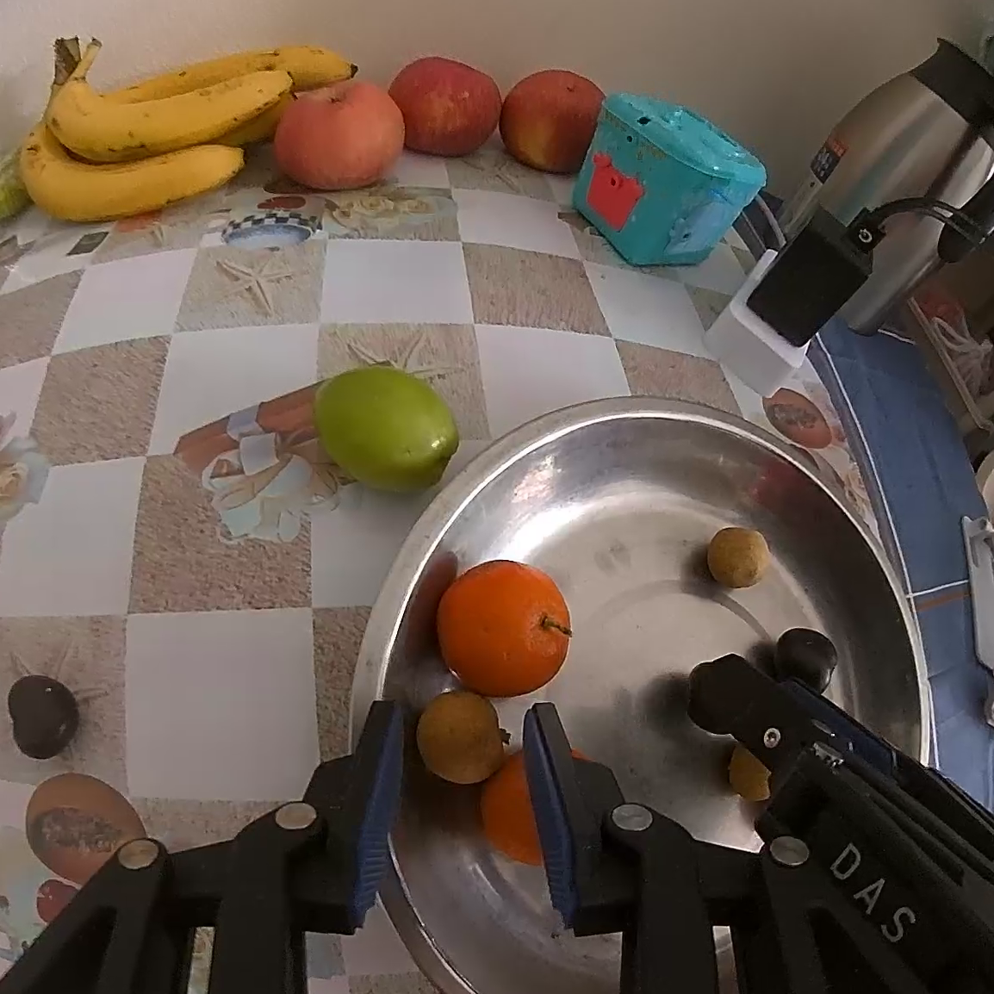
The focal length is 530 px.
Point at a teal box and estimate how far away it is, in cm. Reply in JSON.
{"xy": [665, 183], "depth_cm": 19.1}
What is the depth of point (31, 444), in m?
0.16
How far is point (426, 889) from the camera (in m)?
0.12
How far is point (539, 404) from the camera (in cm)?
20.2
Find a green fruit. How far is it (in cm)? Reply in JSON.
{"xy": [383, 423], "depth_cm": 15.3}
